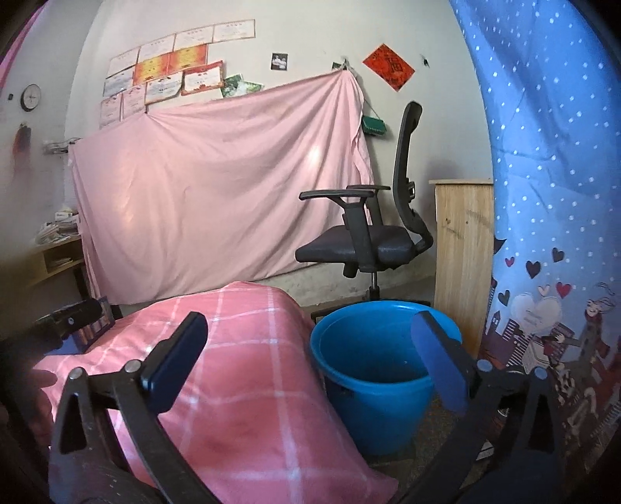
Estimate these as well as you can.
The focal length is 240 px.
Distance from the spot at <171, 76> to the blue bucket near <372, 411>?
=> 182.3 cm
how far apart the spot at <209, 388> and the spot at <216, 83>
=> 153.4 cm
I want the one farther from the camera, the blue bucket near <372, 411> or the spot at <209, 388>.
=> the blue bucket near <372, 411>
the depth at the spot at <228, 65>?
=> 111.3 cm
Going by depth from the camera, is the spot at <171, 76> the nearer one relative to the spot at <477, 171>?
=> yes
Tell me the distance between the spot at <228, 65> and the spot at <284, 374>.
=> 161.7 cm
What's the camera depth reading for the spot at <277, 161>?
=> 126.9 cm
